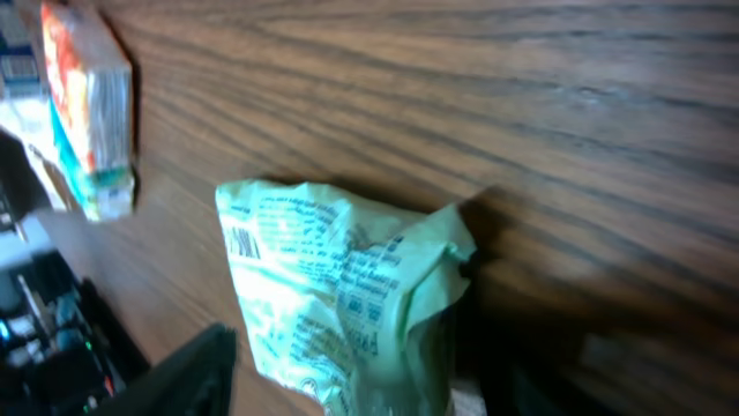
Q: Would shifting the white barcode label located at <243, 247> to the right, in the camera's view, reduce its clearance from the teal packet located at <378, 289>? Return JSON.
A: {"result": "yes"}
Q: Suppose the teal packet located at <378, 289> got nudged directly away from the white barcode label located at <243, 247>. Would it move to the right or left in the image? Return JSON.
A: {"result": "right"}
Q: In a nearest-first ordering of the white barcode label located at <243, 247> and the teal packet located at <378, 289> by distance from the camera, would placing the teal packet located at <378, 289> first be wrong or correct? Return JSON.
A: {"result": "correct"}
